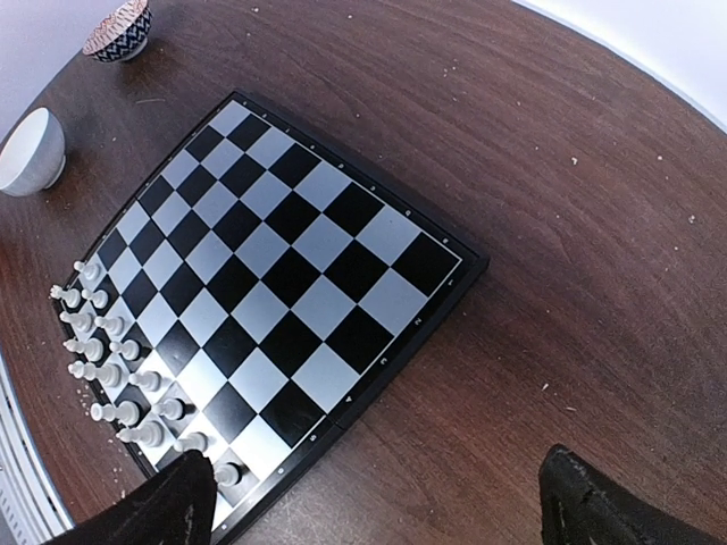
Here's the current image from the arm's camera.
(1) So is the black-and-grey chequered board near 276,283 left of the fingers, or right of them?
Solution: Left for the black-and-grey chequered board near 276,283.
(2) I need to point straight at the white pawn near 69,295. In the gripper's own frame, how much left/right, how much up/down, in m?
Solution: In gripper coordinates, pointing the fingers straight at the white pawn near 69,295 calls for a shift of 0.275 m to the left and 0.046 m down.
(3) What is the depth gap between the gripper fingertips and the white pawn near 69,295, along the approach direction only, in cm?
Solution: 18.1 cm more.
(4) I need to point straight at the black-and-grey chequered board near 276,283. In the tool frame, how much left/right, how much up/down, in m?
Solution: Move the gripper 0.065 m to the left and 0.024 m down.
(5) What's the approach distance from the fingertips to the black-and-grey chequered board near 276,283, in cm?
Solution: Close to 16.7 cm.
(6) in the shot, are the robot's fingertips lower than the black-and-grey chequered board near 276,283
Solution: Yes.
